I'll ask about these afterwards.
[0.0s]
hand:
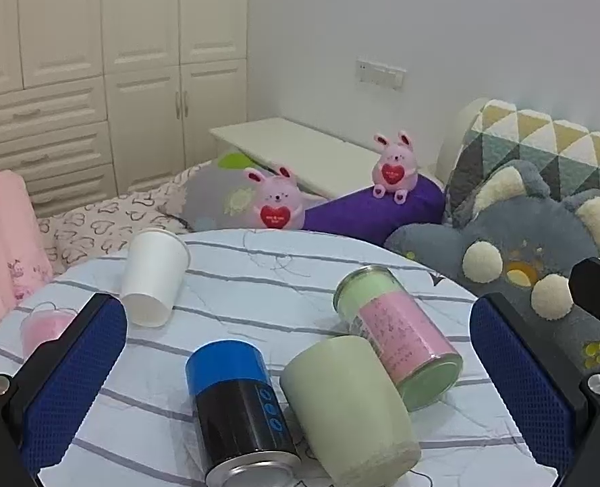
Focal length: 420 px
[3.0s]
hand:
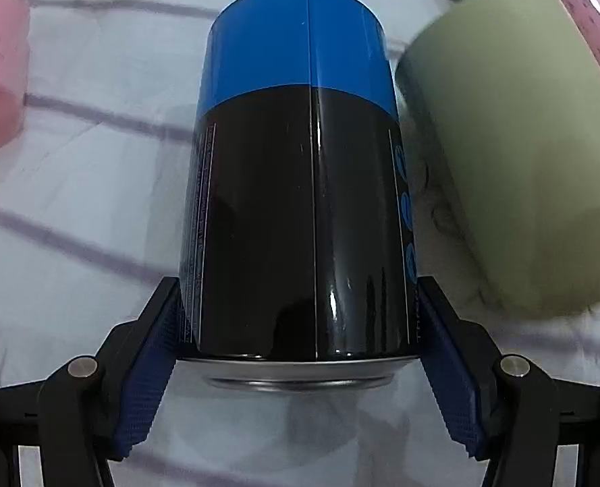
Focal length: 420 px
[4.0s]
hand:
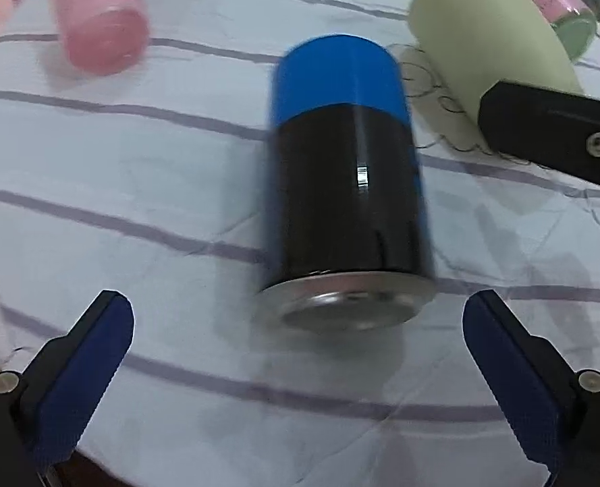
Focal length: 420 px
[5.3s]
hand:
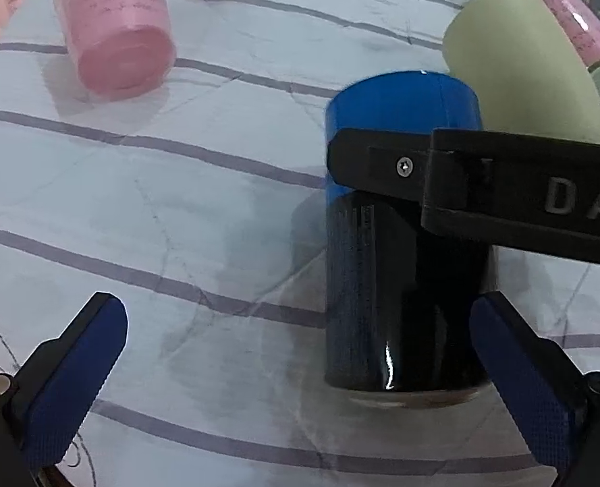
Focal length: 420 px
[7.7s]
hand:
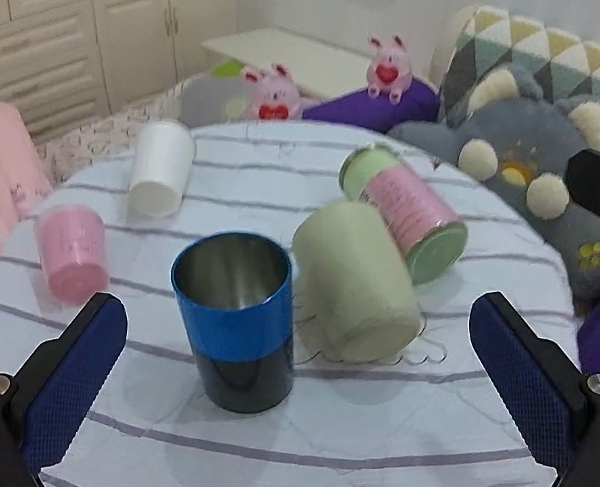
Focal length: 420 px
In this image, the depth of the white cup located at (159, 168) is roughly 39.1 centimeters.
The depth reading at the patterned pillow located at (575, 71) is 76.5 centimeters.
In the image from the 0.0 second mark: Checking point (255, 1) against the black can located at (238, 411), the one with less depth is the black can located at (238, 411).
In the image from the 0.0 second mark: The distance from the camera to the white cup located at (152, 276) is 39.4 centimeters.
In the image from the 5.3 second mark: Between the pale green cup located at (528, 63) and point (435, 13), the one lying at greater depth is point (435, 13).
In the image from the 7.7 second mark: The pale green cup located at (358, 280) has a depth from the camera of 27.8 centimeters.
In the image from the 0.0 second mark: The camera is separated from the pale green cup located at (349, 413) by 26.0 centimeters.
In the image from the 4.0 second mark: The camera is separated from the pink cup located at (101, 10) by 18.4 centimeters.
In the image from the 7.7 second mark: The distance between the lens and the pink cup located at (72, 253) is 30.3 centimeters.
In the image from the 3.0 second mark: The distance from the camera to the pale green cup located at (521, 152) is 10.5 centimeters.
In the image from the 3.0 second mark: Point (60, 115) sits 16.2 centimeters from the camera.
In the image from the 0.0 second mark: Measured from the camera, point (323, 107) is 172.7 centimeters away.
